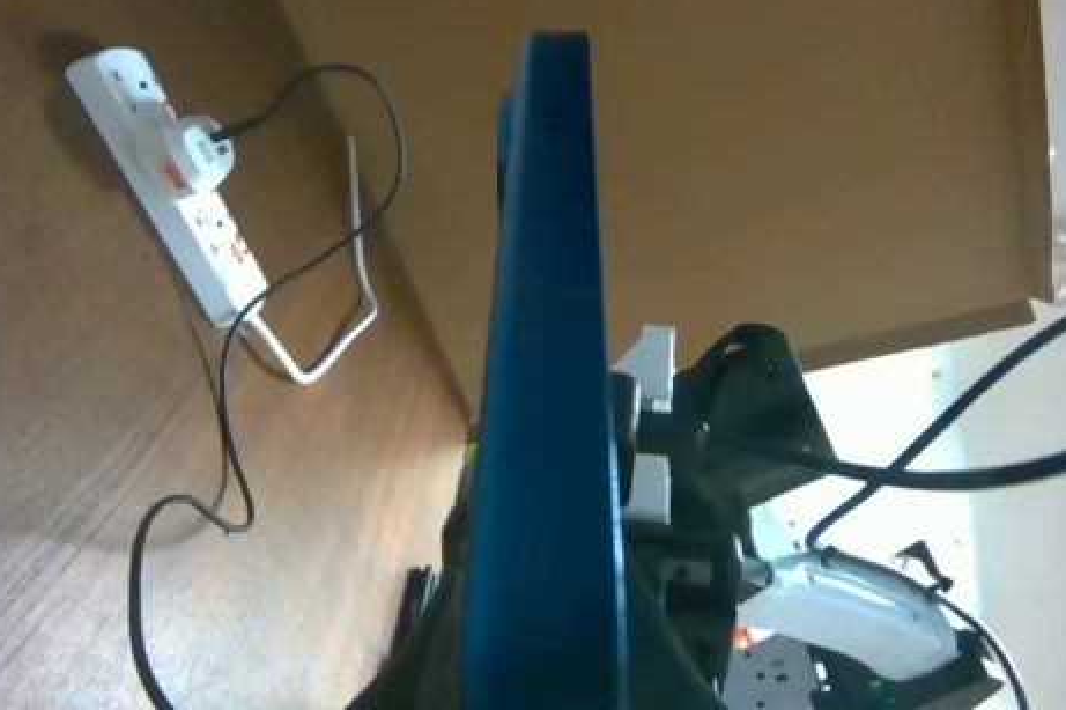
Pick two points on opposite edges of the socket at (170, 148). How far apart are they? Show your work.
Actual size ~ 19.4 cm
Edges: (113, 50), (255, 294)
Size in the image = sqrt((255 - 113)**2 + (294 - 50)**2) = 282 px
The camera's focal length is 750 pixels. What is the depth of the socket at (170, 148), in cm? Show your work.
Distance = focal length * actual size / size in the image = 750 * 19.4 / 282 = 51.6 cm
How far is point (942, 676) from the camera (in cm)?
44.6
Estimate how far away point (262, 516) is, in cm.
55.4
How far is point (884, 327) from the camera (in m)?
0.971
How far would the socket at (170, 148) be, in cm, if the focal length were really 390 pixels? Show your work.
Distance = focal length * actual size / size in the image = 390 * 19.4 / 282 = 26.8 cm
